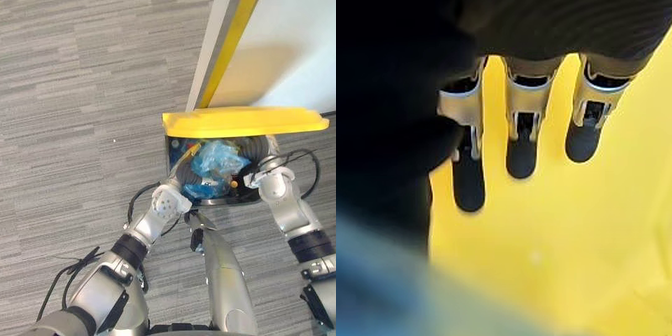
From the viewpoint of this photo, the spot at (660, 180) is 217 mm away.
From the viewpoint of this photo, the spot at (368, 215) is 64 mm away.
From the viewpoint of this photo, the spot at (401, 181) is 64 mm away.
